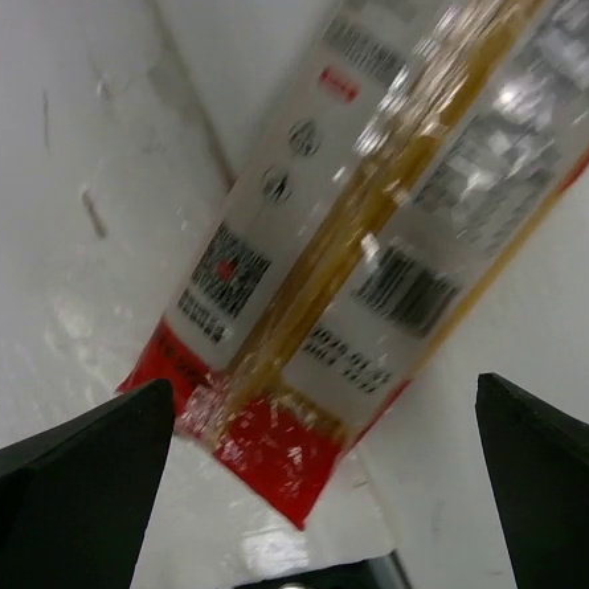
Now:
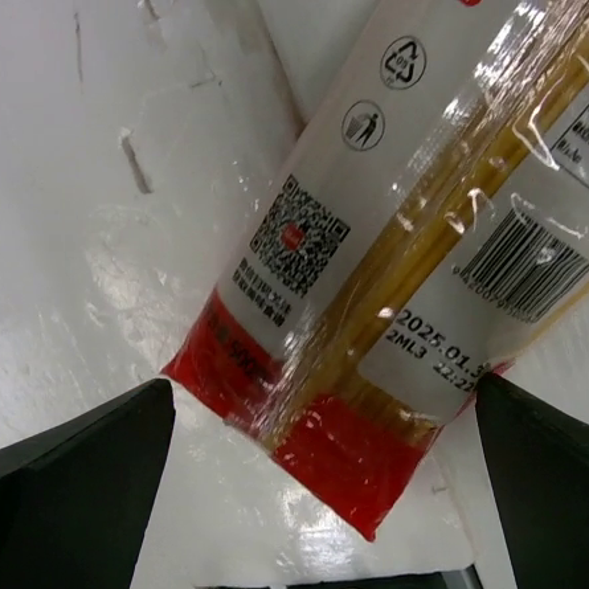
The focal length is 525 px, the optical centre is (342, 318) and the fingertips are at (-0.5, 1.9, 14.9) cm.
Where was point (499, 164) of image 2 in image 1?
[378, 213]
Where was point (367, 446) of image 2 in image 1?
[294, 442]
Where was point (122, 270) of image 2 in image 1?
[80, 304]
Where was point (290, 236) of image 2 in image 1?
[223, 270]
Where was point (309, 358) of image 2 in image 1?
[241, 368]
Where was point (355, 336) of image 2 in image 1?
[278, 348]
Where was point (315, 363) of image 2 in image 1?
[247, 372]
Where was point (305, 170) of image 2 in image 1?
[233, 218]
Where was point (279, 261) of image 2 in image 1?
[215, 290]
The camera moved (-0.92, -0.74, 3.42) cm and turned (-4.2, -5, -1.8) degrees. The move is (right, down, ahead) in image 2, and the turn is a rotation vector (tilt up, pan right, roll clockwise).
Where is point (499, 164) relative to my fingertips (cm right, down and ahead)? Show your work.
Same point in image 1: (378, 213)
Lens distortion: small
With the camera's turn undone = (378, 213) rotated by (4.2, 5, 1.8) degrees = (429, 173)
Shift in x = 429 - 499 = -70 px
Pixels from centre = 429 - 342 = 87 px
Depth = (focal length * move right - pixels from centre * move ahead) / shift = (525 * (-0.92) - 87 * 3.42) / (-70) = (-483 - 297.54) / (-70) = -780.54 / (-70) = 11.2 cm
Right of the camera = (x - centre x) * depth / focal length = (499 - 342) * 11.2 / 525 = 3.3 cm
Down from the camera = (y - centre y) * depth / focal length = (164 - 318) * 11.2 / 525 = -3.3 cm
From the fingertips = (right, down, depth) - fingertips = (3.3, -3.3, 11.2) - (-0.5, 1.9, 14.9) = (3.8, -5.2, -3.7) cm
Is that point where the fingertips would close? no
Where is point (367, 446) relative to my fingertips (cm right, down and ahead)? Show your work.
Same point in image 1: (294, 442)
Lens distortion: small
With the camera's turn undone = (294, 442) rotated by (4.2, 5, 1.8) degrees = (337, 401)
Shift in y = 401 - 446 = -45 px
Pixels from centre = 401 - 318 = 83 px
Depth = (focal length * move down - pixels from centre * move ahead) / shift = (525 * (-0.74) - 83 * 3.42) / (-45) = (-388.5 - 283.86) / (-45) = -672.36 / (-45) = 14.9 cm
Right of the camera = (x - centre x) * depth / focal length = (367 - 342) * 14.9 / 525 = 0.7 cm
Down from the camera = (y - centre y) * depth / focal length = (446 - 318) * 14.9 / 525 = 3.6 cm
From the fingertips = (right, down, depth) - fingertips = (0.7, 3.6, 14.9) - (-0.5, 1.9, 14.9) = (1.2, 1.7, 0.0) cm
Is that point where the fingertips would close? maybe
